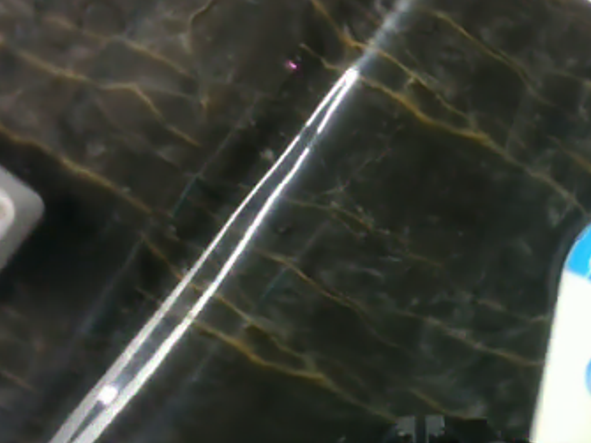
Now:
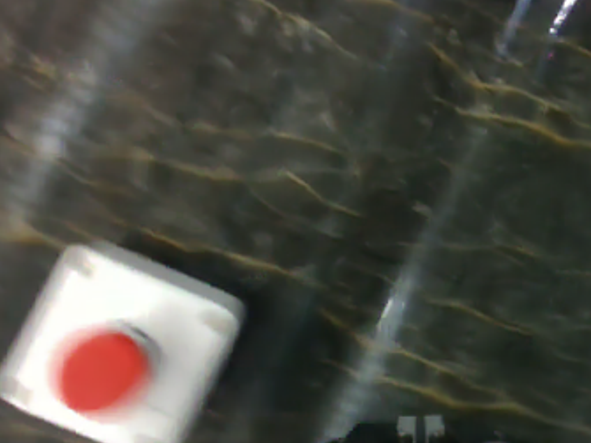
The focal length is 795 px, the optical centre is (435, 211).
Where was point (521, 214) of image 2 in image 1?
[366, 184]
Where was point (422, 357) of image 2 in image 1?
[235, 305]
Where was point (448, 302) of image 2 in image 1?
[273, 256]
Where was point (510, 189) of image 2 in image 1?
[360, 156]
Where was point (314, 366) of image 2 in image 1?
[121, 288]
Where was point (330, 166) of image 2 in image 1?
[180, 90]
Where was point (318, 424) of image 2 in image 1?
[112, 348]
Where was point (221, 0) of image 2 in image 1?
out of view
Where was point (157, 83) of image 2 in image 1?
out of view
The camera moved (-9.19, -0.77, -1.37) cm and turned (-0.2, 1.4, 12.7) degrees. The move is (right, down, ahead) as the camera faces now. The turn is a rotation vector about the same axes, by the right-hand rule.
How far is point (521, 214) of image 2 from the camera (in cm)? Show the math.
Match in image 1: (366, 184)
Lens distortion: small
Corrected for the turn = (366, 184) rotated by (0.2, -1.4, -12.7) degrees = (342, 199)
Disparity in x = 342 − 521 = -179 px
Pixels from centre = 342 − 435 = -93 px
Depth = (focal length × move right − pixels from centre × move ahead) / disparity = (795 × (-9.19) − (-93) × (-1.37)) / (-179) = (-7306.05 − 127.41) / (-179) = -7433.46 / (-179) = 41.5 cm
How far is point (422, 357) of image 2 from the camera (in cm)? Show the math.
Match in image 1: (235, 305)
Lens distortion: small
Corrected for the turn = (235, 305) rotated by (0.2, -1.4, -12.7) degrees = (240, 347)
Disparity in x = 240 − 422 = -182 px
Pixels from centre = 240 − 435 = -195 px
Depth = (focal length × move right − pixels from centre × move ahead) / disparity = (795 × (-9.19) − (-195) × (-1.37)) / (-182) = (-7306.05 − 267.15) / (-182) = -7573.2 / (-182) = 41.6 cm
